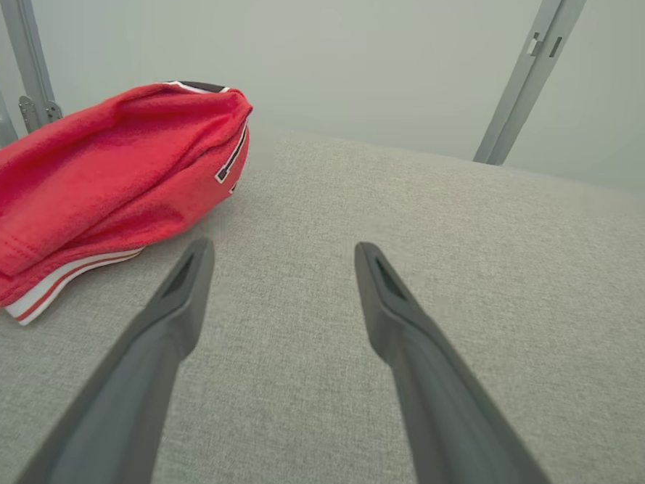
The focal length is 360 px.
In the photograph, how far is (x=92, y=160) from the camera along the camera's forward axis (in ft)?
0.65

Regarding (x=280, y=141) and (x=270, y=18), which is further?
(x=270, y=18)

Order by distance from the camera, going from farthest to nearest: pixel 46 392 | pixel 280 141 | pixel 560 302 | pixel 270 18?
pixel 270 18 > pixel 280 141 > pixel 560 302 > pixel 46 392

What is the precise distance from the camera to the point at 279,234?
0.893ft

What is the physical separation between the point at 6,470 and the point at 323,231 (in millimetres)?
231

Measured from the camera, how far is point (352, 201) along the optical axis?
31.9 centimetres

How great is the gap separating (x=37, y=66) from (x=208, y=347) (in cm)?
70.4

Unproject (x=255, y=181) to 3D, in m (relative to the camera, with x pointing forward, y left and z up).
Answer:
(0.323, 0.062, 0.056)

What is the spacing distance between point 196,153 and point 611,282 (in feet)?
1.02

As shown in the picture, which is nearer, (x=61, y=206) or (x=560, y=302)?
(x=61, y=206)

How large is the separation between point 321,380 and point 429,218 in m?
0.18

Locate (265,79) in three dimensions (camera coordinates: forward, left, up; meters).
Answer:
(0.587, 0.095, 0.274)

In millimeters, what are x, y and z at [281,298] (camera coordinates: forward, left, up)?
(227, 26, -37)

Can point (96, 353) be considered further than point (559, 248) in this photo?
No

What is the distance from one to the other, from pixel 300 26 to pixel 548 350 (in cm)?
52.4

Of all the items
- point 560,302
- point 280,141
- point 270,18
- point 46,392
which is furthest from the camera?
point 270,18

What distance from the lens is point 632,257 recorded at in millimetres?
313

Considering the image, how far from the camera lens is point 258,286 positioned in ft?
0.76

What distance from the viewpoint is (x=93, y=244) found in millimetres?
193

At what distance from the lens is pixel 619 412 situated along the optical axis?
20.7 cm

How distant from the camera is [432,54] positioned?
53.5 centimetres

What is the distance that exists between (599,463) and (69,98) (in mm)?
857

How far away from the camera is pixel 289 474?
163 mm
